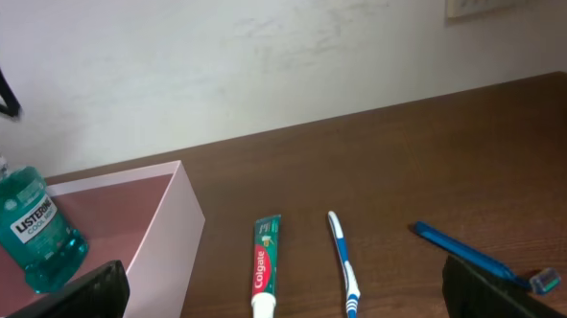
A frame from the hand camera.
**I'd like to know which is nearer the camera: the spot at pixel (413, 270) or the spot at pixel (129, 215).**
The spot at pixel (413, 270)

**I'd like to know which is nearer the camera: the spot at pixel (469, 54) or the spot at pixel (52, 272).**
The spot at pixel (52, 272)

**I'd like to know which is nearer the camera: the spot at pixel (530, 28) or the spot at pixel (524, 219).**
The spot at pixel (524, 219)

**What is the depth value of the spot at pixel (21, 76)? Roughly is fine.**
0.55 m

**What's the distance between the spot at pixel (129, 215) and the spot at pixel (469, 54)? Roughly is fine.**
0.63 m

